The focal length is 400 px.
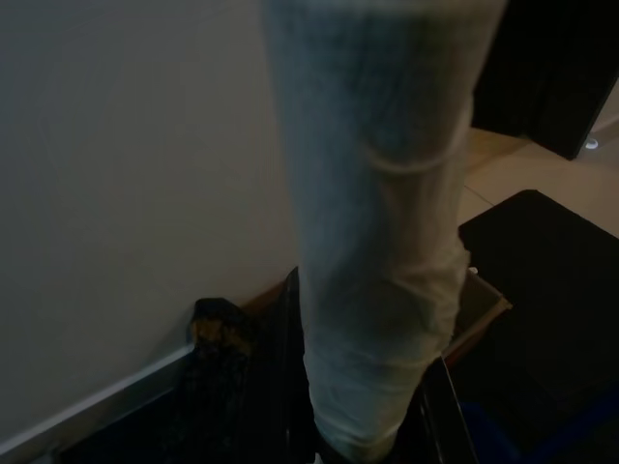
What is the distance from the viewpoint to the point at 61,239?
46.1 centimetres

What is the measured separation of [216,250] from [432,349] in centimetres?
55.6

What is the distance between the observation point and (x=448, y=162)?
0.050 meters

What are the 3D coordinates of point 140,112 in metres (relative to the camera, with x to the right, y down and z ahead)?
(-0.176, -0.128, 0.424)

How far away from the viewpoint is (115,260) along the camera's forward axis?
1.687 ft

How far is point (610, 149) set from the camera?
1.105m

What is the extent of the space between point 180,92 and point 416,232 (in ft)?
1.433

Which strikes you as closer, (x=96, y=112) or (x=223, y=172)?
(x=96, y=112)

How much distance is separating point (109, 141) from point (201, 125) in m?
0.101

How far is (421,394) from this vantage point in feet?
0.224

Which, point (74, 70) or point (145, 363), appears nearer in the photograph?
point (74, 70)

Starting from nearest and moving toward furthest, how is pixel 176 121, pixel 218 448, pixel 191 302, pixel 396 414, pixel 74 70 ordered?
pixel 396 414 → pixel 74 70 → pixel 176 121 → pixel 218 448 → pixel 191 302

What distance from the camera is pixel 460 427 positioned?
0.215ft

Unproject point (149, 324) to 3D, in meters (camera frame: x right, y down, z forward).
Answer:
(-0.242, 0.145, 0.614)

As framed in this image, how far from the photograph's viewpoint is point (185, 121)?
45.3 cm

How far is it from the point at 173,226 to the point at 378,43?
52.2 cm

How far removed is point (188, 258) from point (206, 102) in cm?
23.1

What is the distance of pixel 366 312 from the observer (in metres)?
0.056

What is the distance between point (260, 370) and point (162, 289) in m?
0.558

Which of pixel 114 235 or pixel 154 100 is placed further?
pixel 114 235

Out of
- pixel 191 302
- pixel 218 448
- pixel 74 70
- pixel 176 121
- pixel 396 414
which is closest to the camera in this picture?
pixel 396 414

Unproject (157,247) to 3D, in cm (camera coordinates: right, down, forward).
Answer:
(-20.0, 2.3, 53.5)

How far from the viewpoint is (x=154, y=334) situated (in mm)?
632
